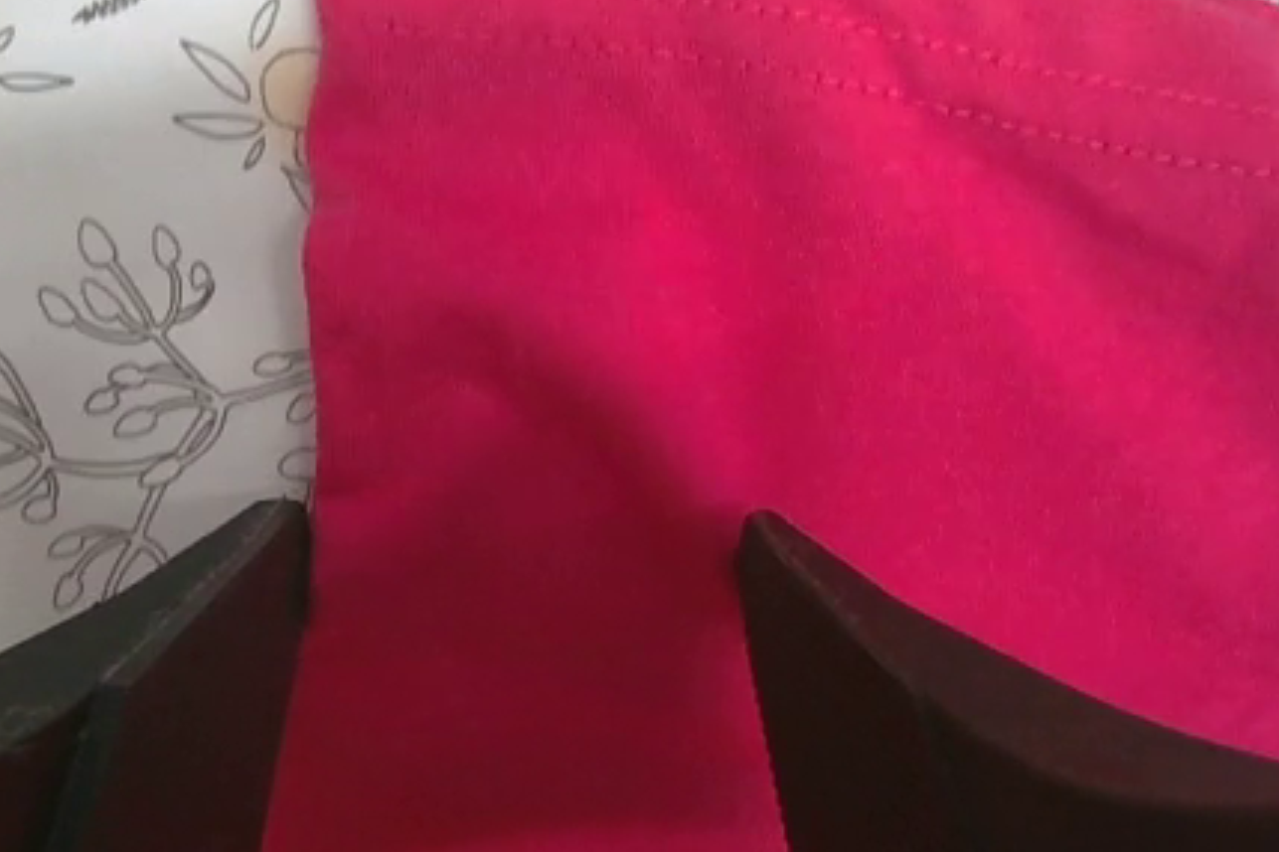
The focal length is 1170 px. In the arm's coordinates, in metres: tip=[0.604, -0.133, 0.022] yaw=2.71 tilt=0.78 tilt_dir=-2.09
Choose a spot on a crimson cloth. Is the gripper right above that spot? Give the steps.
Crimson cloth: pixel (1056, 284)
Going straight down, the gripper lands at: (514, 533)
Gap right in the image ≈ 0.068 m
Gap up in the image ≈ 0.031 m
Image right, in the arm's axes = (cos(yaw), sin(yaw)) = (cos(2.71), sin(2.71)) = (-0.908, 0.418)
Image up, in the arm's axes = (-sin(yaw), cos(yaw)) = (-0.418, -0.908)
Move = gap right × image right + gap up × image up = 0.068 × (-0.908, 0.418) + 0.031 × (-0.418, -0.908) = (-0.075, 0.000) m
Target = tip + move = (0.604, -0.133) + (-0.075, 0.000) = (0.529, -0.133) m
Distance to move = √((-0.075)² + 0.000²) = 0.075 m
Lined up (within 0.02 m)? 0.075 ≥ 0.02, so no
